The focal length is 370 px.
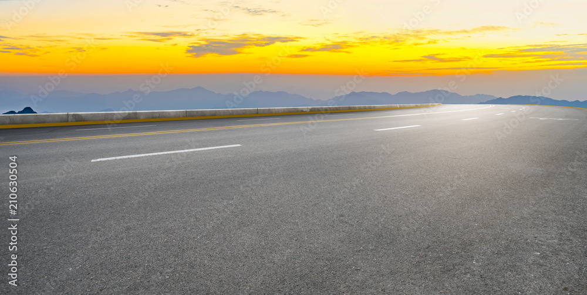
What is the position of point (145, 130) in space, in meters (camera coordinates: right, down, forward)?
(-4.50, -0.52, 11.35)

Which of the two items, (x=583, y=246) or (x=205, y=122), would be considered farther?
(x=205, y=122)

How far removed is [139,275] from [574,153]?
26.7 ft

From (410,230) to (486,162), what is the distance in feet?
12.4

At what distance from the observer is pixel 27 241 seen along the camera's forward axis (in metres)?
2.91

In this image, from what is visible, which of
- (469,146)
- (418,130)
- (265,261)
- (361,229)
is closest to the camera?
(265,261)

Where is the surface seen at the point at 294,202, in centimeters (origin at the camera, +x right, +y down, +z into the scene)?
(1, 57, 392)

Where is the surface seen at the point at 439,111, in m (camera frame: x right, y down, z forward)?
(9.55, -2.37, 24.30)

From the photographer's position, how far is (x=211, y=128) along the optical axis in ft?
39.9

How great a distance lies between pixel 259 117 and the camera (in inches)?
760

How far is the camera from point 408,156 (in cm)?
662

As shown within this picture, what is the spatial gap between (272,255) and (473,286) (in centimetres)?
133

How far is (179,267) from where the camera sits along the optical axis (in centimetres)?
252

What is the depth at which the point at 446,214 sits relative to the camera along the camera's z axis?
3.58 metres

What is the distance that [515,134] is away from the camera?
1034 cm

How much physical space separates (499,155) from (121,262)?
6.71 metres

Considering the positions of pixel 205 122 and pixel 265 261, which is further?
pixel 205 122

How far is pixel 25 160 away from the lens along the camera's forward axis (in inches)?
246

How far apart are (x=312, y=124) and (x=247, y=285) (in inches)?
433

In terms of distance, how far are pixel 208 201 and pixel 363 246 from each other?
1.80m

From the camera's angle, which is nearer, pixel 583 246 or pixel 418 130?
pixel 583 246

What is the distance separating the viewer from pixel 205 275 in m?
2.41

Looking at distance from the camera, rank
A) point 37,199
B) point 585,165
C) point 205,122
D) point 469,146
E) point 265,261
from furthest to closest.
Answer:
point 205,122 → point 469,146 → point 585,165 → point 37,199 → point 265,261
